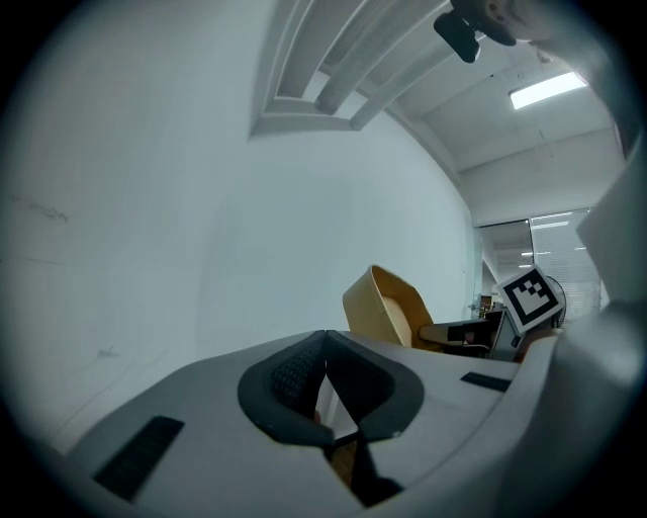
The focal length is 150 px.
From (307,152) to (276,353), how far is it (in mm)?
830

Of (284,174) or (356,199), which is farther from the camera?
(356,199)

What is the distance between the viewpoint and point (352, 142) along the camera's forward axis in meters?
0.808

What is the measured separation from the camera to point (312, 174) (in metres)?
0.670

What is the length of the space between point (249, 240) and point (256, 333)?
358 mm

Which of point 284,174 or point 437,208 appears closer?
point 284,174

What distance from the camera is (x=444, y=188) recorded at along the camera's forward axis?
148.7 centimetres

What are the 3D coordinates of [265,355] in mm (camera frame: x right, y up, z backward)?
(-30, -50, -68)

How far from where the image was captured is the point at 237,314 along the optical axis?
50.0 cm

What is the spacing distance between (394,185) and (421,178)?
1.685ft

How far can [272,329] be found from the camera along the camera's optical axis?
0.552m

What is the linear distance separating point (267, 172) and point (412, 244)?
3.307 ft

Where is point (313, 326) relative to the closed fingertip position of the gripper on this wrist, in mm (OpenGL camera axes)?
(-54, -244, -519)

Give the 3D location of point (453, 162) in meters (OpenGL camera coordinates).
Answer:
(2.267, 1.686, -1.940)

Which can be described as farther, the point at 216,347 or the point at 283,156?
the point at 283,156

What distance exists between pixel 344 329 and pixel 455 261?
1634 millimetres

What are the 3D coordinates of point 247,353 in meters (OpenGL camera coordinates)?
(-0.041, -0.050, -0.068)

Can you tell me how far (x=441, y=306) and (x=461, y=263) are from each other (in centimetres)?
83.6

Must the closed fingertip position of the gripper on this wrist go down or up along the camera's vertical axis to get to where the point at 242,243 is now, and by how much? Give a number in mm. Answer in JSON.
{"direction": "up", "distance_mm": 108}

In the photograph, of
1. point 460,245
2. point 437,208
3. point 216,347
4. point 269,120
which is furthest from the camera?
point 460,245

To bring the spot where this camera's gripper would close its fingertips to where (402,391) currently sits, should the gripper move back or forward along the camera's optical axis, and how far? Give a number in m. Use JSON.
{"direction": "back", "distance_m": 0.068}

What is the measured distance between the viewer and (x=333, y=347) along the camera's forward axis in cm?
9.2

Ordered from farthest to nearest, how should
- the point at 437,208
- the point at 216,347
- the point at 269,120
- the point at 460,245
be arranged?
1. the point at 460,245
2. the point at 437,208
3. the point at 269,120
4. the point at 216,347

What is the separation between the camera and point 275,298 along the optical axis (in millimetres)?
567

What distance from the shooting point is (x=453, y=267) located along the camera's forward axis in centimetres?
140.5

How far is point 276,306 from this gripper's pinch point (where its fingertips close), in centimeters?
51.4

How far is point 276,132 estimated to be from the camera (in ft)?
1.955
